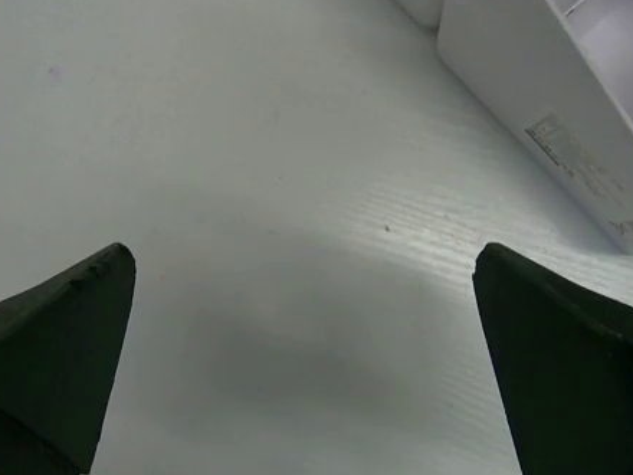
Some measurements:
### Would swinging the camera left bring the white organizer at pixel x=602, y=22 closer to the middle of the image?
no

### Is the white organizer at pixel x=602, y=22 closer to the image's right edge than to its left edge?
yes

